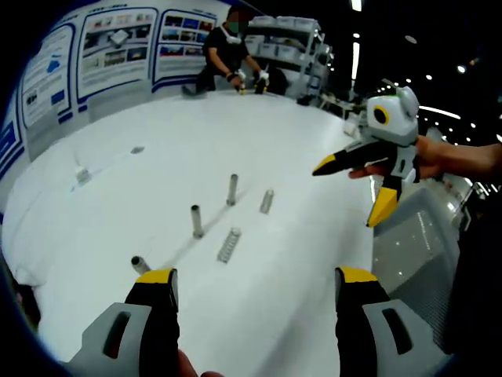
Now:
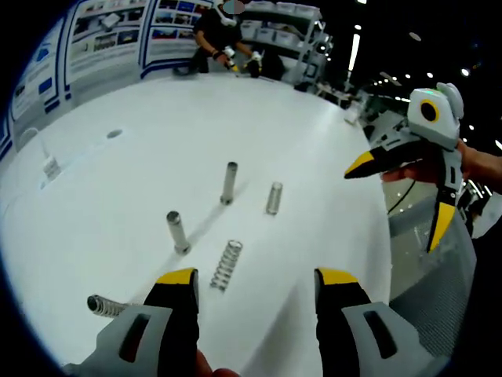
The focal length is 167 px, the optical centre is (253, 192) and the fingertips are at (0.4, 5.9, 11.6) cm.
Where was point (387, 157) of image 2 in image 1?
[348, 157]
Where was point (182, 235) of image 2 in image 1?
[199, 223]
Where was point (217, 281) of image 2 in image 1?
[221, 257]
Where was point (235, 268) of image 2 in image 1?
[235, 248]
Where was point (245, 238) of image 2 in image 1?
[243, 228]
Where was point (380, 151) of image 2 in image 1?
[342, 153]
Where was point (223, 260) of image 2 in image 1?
[226, 242]
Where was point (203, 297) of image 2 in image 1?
[209, 268]
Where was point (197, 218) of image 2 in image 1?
[208, 214]
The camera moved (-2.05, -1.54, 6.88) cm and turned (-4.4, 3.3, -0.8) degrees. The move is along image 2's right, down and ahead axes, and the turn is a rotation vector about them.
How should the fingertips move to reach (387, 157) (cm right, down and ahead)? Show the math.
Match in image 1: (348, 157)
Lens distortion: too large to triangulate
Depth ~ 15.5 cm
Right of the camera ~ 16.6 cm
Down from the camera ~ -4.4 cm
From the fingertips = (right, down, depth) - fingertips = (16.6, -4.4, 15.5) - (0.4, 5.9, 11.6) = (16.2, -10.3, 3.9) cm
Between the fingers? no
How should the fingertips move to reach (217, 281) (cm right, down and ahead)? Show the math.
Match in image 1: (221, 257)
Lens distortion: too large to triangulate
Depth ~ 13.8 cm
Right of the camera ~ -3.4 cm
Down from the camera ~ 8.4 cm
From the fingertips = (right, down, depth) - fingertips = (-3.4, 8.4, 13.8) - (0.4, 5.9, 11.6) = (-3.8, 2.5, 2.2) cm
Between the fingers? no
